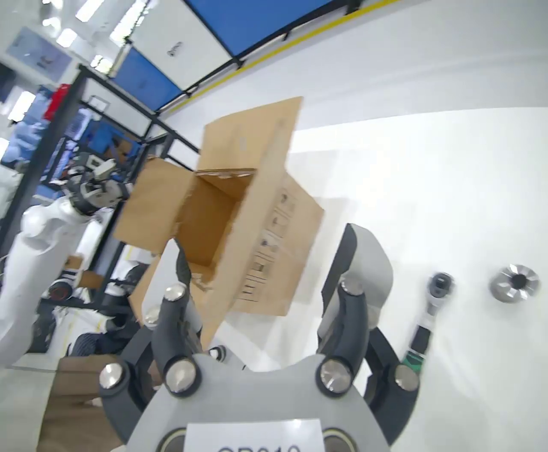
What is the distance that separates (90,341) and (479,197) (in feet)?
5.944

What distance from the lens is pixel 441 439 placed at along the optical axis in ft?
0.733

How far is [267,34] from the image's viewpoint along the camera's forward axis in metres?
2.035

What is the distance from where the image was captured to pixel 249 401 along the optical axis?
0.055 m

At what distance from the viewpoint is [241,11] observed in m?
1.869

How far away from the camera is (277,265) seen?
1.213 feet

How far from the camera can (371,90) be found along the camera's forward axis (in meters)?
1.251

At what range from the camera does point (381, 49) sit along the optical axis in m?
1.310

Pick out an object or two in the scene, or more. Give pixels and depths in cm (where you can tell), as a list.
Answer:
- round metal socket (514, 283)
- ratchet (424, 320): 27.9 cm
- box (227, 222)

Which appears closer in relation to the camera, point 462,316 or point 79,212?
point 462,316

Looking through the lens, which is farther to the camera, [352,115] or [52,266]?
[352,115]

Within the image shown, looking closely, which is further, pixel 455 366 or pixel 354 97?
pixel 354 97

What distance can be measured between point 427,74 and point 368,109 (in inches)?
13.79

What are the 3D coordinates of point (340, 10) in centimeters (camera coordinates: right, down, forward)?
(67.1, -199.2, 173.2)

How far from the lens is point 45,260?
1.444 ft

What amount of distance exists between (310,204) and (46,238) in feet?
1.918

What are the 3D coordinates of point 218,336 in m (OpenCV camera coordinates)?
(-0.123, 0.273, 0.503)

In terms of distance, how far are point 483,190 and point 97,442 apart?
1214mm
